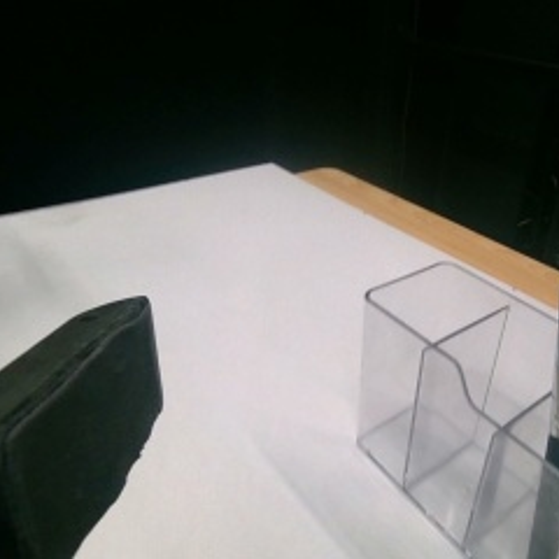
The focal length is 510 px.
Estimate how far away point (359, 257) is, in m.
0.486
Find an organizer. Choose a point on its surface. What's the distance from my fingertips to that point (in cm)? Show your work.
Where the fingertips would meet: at (397, 318), depth ≈ 11.2 cm
Organizer: at (460, 343), depth ≈ 23.4 cm
Forward = object depth - fingertip depth = 23.4 - 11.2 = 12.2 cm
Right of the fingertips ≈ 3.9 cm
Down from the fingertips ≈ 2.1 cm
Total distance = sqrt(forward^2 + right^2 + down^2) = sqrt(12.2^2 + 3.9^2 + 2.1^2) = 13.0 cm
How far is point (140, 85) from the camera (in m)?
0.938
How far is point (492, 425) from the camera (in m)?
0.195
